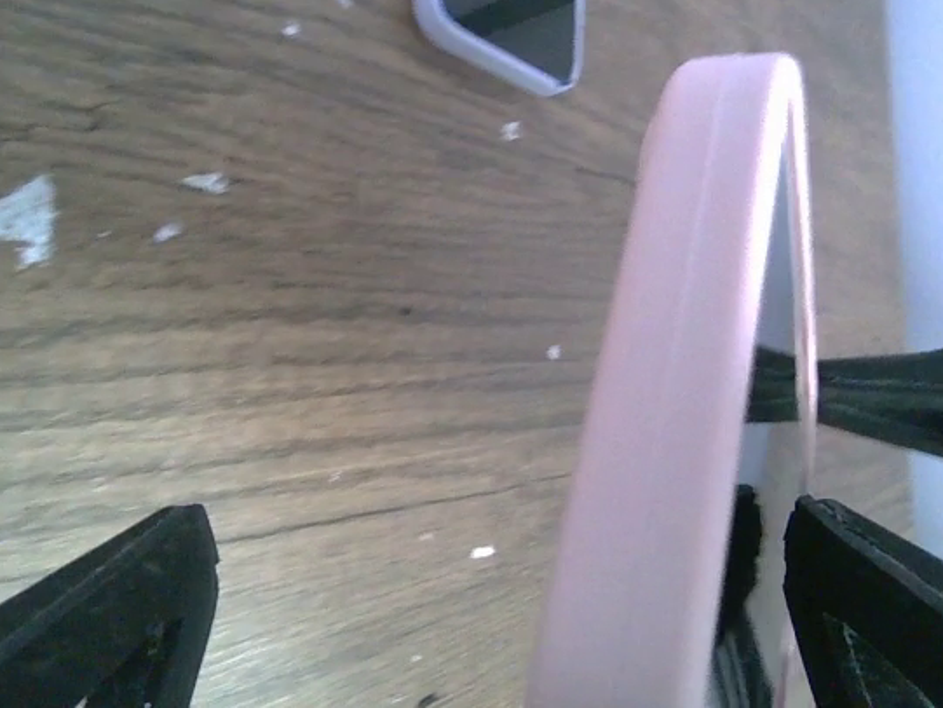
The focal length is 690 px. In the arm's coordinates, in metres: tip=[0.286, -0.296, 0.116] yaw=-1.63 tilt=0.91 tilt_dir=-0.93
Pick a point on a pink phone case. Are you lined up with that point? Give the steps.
Pink phone case: at (630, 621)
Where the gripper would land if lowered vertically: (200, 465)
Offset right in the image ≈ -0.021 m (measured parallel to the ground, though from here the point appears right of the landing spot)
Offset up in the image ≈ 0.005 m (measured parallel to the ground, though from here the point appears below the landing spot)
Image right, in the arm's axes = (cos(yaw), sin(yaw)) = (cos(-1.63), sin(-1.63)) = (-0.059, -0.998)
Image up, in the arm's axes = (-sin(yaw), cos(yaw)) = (0.998, -0.059)
Move = offset right · image right + offset up · image up = -0.021 · (-0.059, -0.998) + 0.005 · (0.998, -0.059) = (0.006, 0.021) m
New position = tip + move = (0.286, -0.296) + (0.006, 0.021) = (0.292, -0.275) m
Distance to move = √(0.006² + 0.021²) = 0.022 m
Lined up (within 0.02 m)? 0.022 ≥ 0.02, so no
